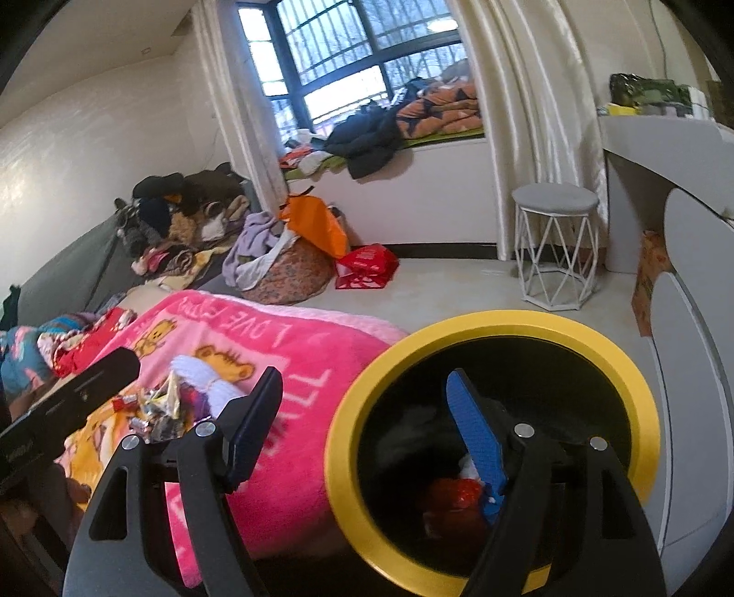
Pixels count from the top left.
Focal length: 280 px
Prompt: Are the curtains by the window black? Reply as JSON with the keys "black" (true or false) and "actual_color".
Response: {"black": false, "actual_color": "cream"}

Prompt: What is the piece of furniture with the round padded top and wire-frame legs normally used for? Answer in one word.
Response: Sitting

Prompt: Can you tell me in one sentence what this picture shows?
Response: A gripper is held over a messy bedroom, with a blanket-covered bed, a round bin in front, and piles of clothes near a window.

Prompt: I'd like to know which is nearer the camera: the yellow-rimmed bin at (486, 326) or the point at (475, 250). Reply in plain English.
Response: The yellow-rimmed bin at (486, 326) is the nearer one.

